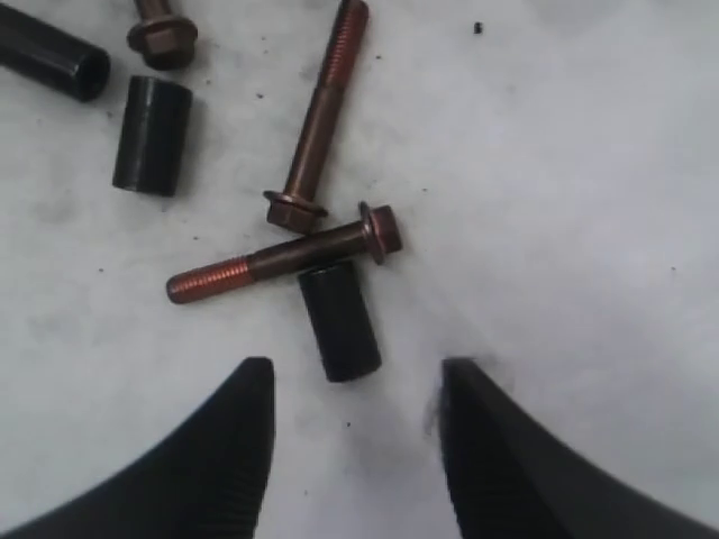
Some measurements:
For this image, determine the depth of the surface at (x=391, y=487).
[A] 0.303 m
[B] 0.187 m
[B] 0.187 m

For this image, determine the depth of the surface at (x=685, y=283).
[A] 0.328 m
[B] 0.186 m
[B] 0.186 m

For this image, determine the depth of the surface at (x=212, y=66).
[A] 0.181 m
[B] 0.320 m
[A] 0.181 m

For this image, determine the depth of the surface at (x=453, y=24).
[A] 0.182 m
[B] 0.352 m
[A] 0.182 m

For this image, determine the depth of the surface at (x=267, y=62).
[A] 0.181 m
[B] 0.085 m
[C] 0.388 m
[A] 0.181 m

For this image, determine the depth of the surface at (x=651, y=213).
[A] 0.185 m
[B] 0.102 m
[A] 0.185 m

